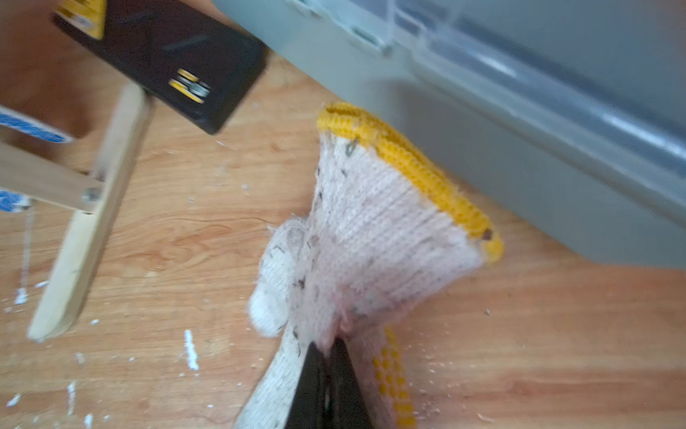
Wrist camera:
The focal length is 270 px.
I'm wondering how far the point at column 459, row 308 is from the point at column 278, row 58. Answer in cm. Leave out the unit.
25.3
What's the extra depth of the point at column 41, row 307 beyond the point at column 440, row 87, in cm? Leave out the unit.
9.1
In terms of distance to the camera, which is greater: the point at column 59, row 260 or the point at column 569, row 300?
point at column 59, row 260
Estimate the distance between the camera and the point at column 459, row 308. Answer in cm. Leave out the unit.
19.3
